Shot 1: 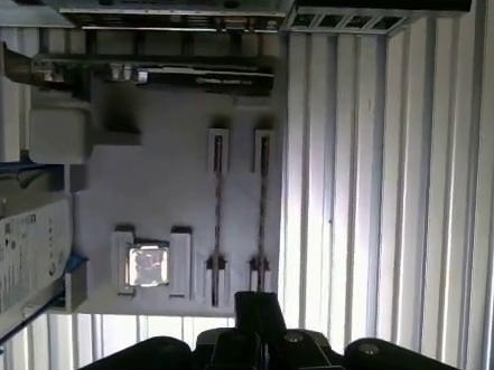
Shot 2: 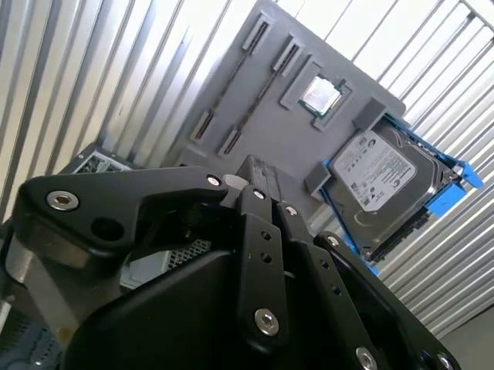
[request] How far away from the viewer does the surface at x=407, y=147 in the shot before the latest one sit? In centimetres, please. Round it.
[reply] 37cm
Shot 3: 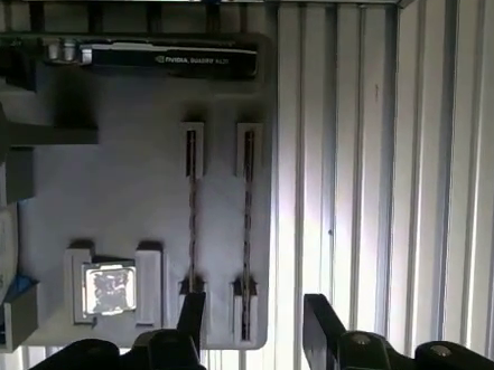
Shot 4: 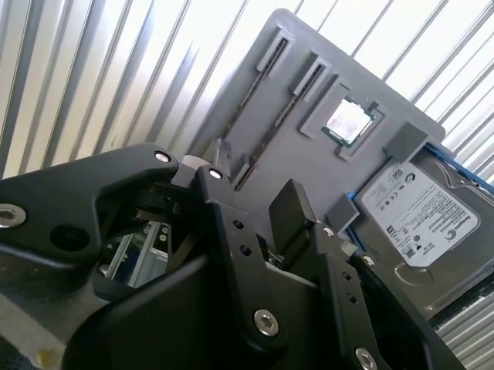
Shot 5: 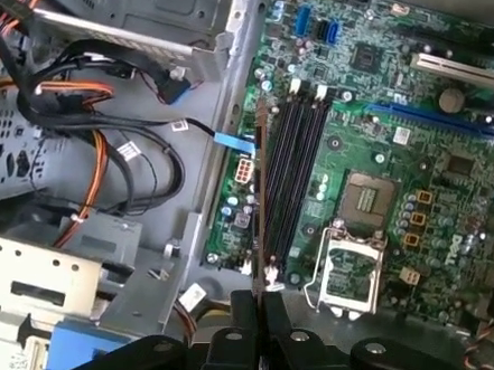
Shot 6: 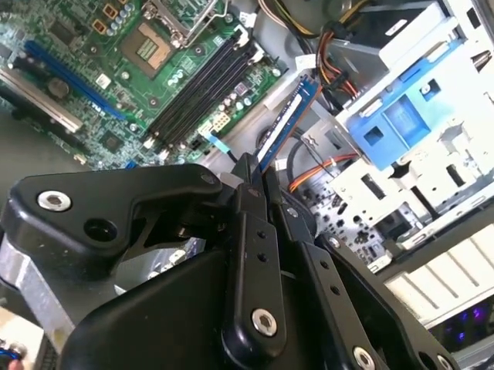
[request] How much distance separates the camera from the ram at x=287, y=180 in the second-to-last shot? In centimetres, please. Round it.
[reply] 36cm
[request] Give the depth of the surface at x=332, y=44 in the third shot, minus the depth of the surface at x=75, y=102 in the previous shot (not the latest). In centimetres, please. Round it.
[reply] -5cm
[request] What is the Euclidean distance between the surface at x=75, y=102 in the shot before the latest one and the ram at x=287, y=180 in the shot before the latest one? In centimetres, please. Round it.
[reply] 18cm
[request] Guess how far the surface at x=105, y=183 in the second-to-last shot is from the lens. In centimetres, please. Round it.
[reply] 37cm
